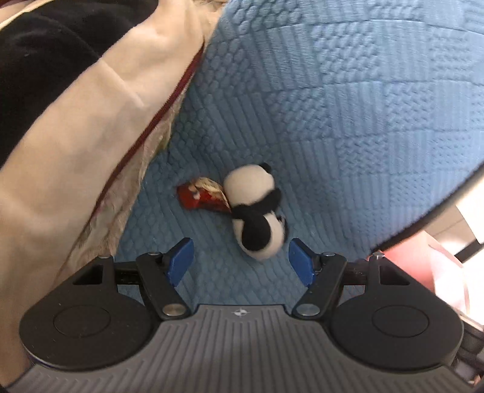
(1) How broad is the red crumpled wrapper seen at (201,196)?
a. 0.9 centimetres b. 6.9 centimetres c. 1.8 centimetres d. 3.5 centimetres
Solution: d
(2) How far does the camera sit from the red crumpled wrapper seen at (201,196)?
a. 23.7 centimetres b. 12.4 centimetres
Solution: a
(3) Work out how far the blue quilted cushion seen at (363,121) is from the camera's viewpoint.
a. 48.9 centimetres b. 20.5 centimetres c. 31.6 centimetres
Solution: b
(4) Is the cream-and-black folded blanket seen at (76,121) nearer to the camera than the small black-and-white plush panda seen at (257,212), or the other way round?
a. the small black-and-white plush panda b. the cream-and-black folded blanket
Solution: b
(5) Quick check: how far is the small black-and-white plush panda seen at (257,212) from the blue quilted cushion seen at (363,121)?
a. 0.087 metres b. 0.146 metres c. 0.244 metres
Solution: b
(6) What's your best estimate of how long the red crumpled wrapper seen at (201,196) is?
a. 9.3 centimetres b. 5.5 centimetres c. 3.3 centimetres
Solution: b
